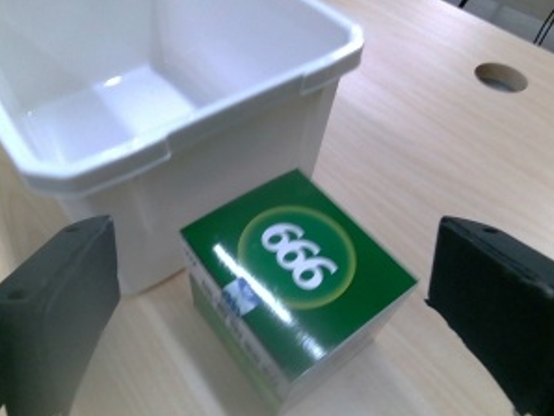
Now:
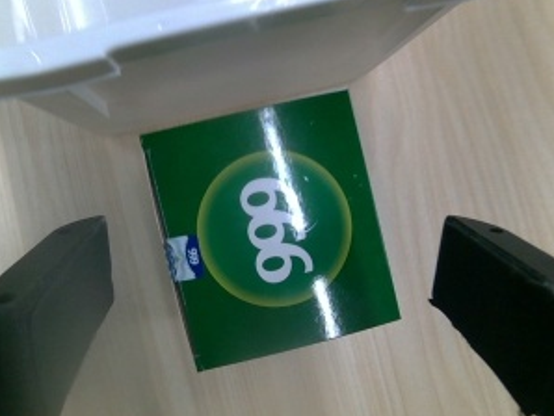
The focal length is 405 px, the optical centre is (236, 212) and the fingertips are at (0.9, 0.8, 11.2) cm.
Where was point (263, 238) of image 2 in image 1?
[290, 261]
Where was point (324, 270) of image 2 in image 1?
[345, 268]
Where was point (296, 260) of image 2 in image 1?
[322, 268]
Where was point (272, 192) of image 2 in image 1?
[283, 231]
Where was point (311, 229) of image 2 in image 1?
[322, 245]
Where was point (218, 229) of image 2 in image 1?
[256, 266]
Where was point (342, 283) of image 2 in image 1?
[363, 272]
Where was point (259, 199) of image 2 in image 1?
[276, 238]
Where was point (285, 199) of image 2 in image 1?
[294, 232]
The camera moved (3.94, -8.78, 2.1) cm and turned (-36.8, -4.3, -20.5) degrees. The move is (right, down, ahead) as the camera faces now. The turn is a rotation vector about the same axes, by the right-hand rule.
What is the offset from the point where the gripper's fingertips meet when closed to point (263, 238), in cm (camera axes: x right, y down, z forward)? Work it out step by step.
Match in image 1: (290, 261)
Lens distortion: small
With the camera's turn undone = (290, 261) rotated by (36.8, 4.3, 20.5) degrees = (359, 11)
Parallax in y = 11 − 238 = -227 px
Pixels from centre = 11 − 212 = -201 px
Depth = (focal length × move down − pixels from centre × move ahead) ÷ parallax = (405 × (-8.78) − (-201) × 2.1) ÷ (-227) = (-3555.9 − (-422.1)) ÷ (-227) = -3133.8 ÷ (-227) = 13.8 cm
Right of the camera = (x − centre x) × depth ÷ focal length = (263 − 236) × 13.8 ÷ 405 = 0.9 cm
Down from the camera = (y − centre y) × depth ÷ focal length = (238 − 212) × 13.8 ÷ 405 = 0.9 cm
Offset = (right, down, depth) − fingertips = (0.9, 0.9, 13.8) − (0.9, 0.8, 11.2) = (0.0, 0.1, 2.6) cm
Between the fingers? no
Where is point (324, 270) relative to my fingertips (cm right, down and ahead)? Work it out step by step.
Match in image 1: (345, 268)
Lens distortion: small
With the camera's turn undone = (345, 268) rotated by (36.8, 4.3, 20.5) degrees = (412, 42)
Parallax in y = 42 − 270 = -228 px
Pixels from centre = 42 − 212 = -170 px
Depth = (focal length × move down − pixels from centre × move ahead) ÷ parallax = (405 × (-8.78) − (-170) × 2.1) ÷ (-228) = (-3555.9 − (-357)) ÷ (-228) = -3198.9 ÷ (-228) = 14.0 cm
Right of the camera = (x − centre x) × depth ÷ focal length = (324 − 236) × 14.0 ÷ 405 = 3.0 cm
Down from the camera = (y − centre y) × depth ÷ focal length = (270 − 212) × 14.0 ÷ 405 = 2.0 cm
Offset = (right, down, depth) − fingertips = (3.0, 2.0, 14.0) − (0.9, 0.8, 11.2) = (2.1, 1.2, 2.8) cm
Between the fingers? no
